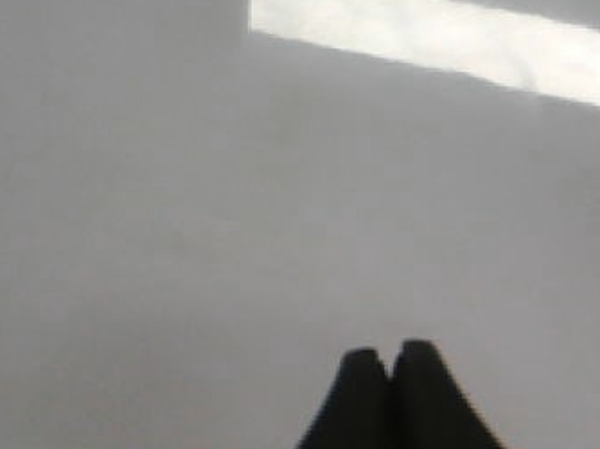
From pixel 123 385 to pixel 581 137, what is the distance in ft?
0.40

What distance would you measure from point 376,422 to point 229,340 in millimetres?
116

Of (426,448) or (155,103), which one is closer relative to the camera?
(426,448)

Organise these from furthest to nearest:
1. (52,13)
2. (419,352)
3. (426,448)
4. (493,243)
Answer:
(52,13), (493,243), (419,352), (426,448)

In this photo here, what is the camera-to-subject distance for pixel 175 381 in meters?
0.21

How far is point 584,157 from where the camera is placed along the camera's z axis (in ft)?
0.69

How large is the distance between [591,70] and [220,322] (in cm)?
11.1

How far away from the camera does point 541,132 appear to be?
0.696ft

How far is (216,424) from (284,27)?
0.10 metres

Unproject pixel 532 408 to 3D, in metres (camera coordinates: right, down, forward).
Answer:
(0.052, 0.041, 0.195)

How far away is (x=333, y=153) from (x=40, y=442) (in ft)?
0.30

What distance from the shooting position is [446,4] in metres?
0.22

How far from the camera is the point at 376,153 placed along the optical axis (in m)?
0.22

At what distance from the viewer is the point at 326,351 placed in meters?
0.20

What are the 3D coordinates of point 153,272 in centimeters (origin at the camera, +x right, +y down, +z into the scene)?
(-3.4, 1.1, 21.2)

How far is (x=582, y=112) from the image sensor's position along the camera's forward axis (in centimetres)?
21.2

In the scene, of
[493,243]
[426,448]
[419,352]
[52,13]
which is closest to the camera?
[426,448]

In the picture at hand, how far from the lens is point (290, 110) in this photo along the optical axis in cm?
22.0

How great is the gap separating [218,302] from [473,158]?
0.230ft

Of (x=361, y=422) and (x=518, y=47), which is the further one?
(x=518, y=47)

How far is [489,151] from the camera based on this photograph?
0.697 feet

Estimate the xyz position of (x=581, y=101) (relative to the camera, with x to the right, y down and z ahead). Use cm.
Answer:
(7.0, -3.1, 21.3)
